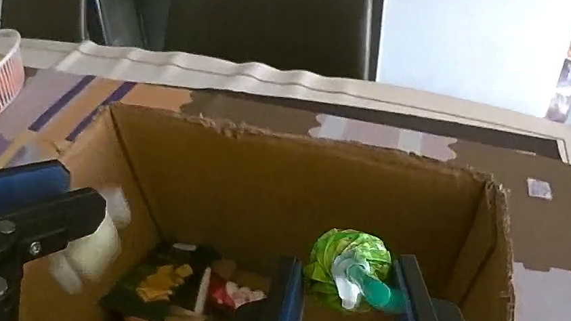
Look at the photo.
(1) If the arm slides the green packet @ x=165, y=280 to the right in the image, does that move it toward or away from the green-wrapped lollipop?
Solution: toward
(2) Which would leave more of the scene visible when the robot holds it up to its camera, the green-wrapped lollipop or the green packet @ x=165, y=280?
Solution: the green-wrapped lollipop
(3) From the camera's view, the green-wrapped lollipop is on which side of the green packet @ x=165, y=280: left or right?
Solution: right
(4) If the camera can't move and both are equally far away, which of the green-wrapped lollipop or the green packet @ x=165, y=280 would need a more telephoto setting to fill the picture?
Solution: the green-wrapped lollipop
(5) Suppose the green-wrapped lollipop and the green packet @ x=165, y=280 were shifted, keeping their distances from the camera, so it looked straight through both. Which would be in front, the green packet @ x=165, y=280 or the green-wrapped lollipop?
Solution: the green-wrapped lollipop
